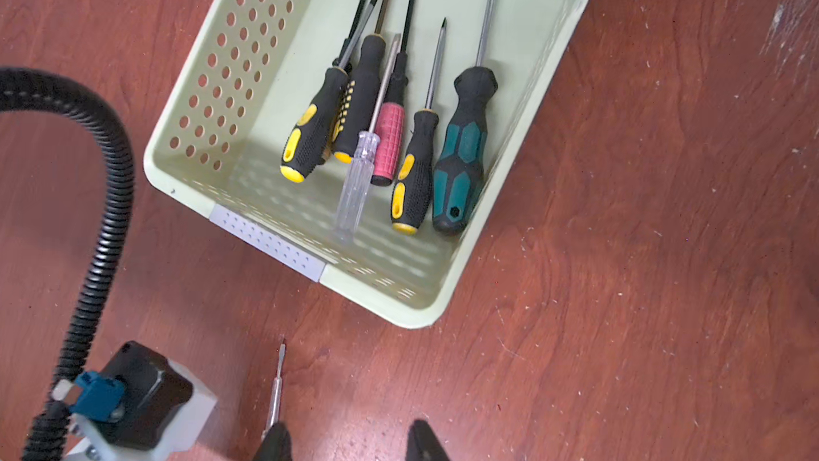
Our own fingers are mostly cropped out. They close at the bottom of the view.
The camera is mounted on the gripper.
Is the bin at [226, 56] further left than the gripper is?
Yes.
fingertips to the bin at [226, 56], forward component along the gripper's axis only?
0.235 m forward.
